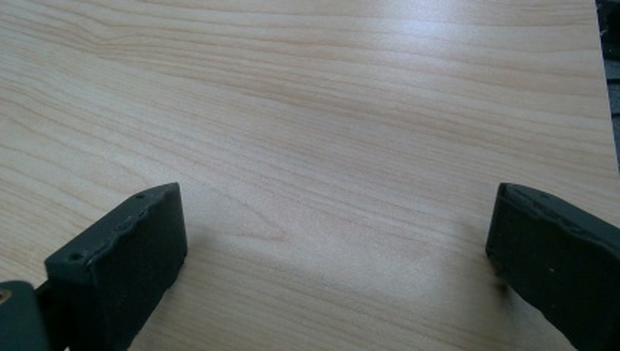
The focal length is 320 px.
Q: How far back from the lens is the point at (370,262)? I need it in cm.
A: 9.7 cm
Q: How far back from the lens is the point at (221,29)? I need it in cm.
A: 14.2 cm
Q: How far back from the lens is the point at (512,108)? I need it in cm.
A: 12.2 cm
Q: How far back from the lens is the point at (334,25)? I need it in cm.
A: 14.3 cm
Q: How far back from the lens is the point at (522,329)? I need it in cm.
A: 8.8 cm
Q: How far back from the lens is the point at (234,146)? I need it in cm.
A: 11.5 cm
